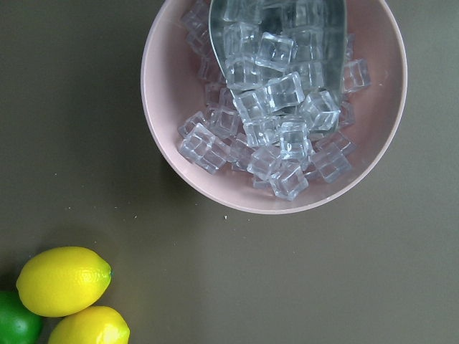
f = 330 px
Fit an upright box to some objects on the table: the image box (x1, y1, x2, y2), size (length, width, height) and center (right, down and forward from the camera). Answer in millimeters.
yellow lemon: [16, 247, 111, 317], [79, 62, 63], [-164, 107, 344] mm

